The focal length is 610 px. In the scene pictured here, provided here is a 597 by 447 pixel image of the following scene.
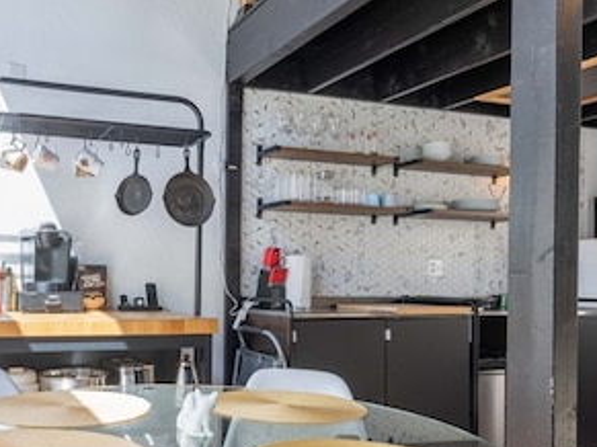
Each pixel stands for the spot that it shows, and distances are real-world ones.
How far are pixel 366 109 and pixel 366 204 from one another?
2.32 ft

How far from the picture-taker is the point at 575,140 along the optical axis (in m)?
1.96

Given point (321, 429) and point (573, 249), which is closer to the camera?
point (321, 429)

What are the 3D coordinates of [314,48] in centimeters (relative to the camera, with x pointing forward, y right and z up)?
(403, 6, 107)

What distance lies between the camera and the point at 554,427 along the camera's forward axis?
1842 millimetres

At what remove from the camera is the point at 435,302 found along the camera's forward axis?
4.22 m

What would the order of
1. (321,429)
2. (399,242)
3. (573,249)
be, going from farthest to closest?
(399,242)
(573,249)
(321,429)

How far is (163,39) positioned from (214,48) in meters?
0.34

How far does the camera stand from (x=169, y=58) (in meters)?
3.71

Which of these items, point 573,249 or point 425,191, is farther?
point 425,191

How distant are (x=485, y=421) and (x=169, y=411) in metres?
2.76

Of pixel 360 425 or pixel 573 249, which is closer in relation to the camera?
pixel 360 425

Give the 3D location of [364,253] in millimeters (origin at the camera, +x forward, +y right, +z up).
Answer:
(4354, 408, -219)

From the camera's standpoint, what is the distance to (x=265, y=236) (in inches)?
157

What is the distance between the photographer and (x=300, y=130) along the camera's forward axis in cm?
421

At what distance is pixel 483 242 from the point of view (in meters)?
4.84

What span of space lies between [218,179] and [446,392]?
1.85 m

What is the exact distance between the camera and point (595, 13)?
3217 millimetres

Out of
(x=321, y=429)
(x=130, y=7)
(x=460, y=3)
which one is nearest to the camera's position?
(x=321, y=429)

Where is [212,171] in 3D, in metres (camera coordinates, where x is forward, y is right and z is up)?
(3.80, -0.55, 0.32)

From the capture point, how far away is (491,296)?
4.81 m

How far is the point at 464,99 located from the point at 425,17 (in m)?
1.44

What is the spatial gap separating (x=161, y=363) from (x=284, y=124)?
5.89 feet
